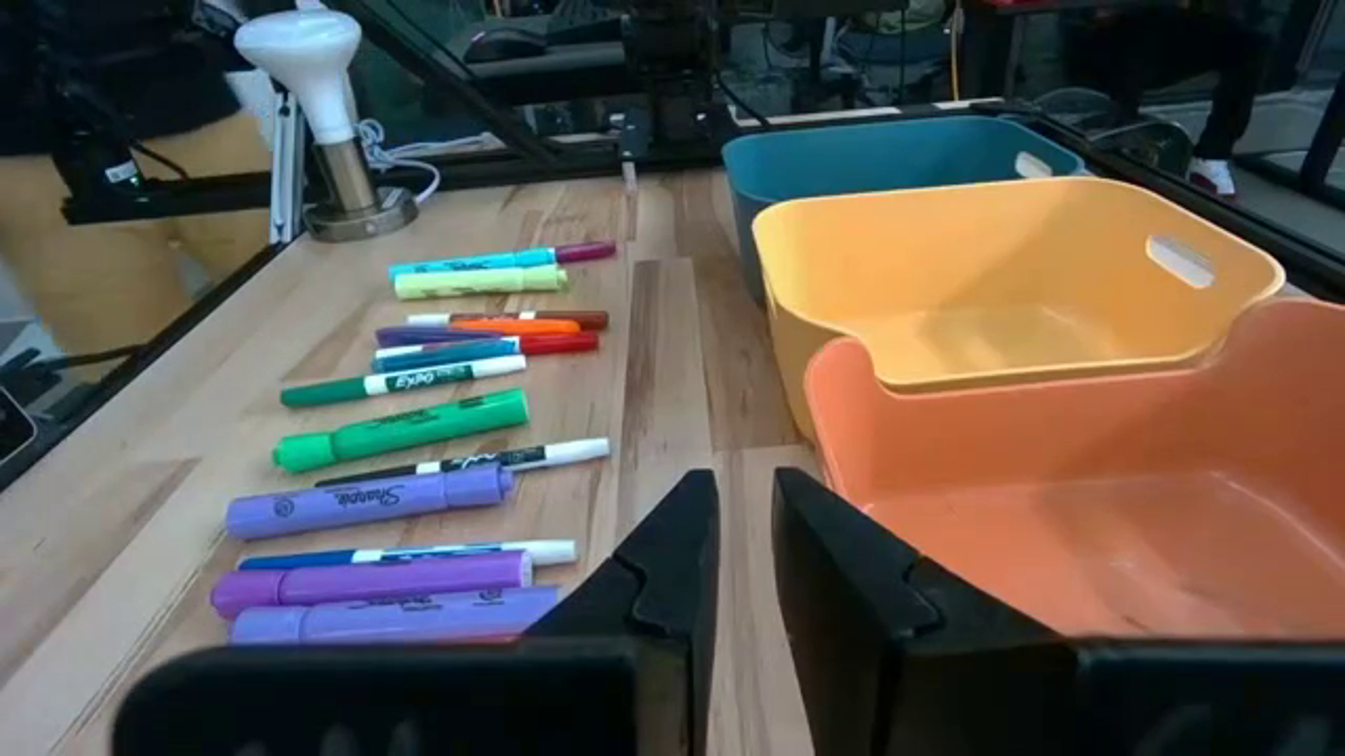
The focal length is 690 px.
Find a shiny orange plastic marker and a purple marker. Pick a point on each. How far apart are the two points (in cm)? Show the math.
Shiny orange plastic marker: pixel (497, 326), depth ≈ 42.3 cm
Purple marker: pixel (286, 513), depth ≈ 29.2 cm
Difference across the image ≈ 10.7 cm
Depth difference = 42.3 − 29.2 = 13.1 cm
Straight-line distance = √(difference across the image² + depth difference²) = √(10.7² + 13.1²) = 16.9 cm
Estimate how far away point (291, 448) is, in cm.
32.7
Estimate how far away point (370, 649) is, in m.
0.037
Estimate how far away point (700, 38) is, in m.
0.636
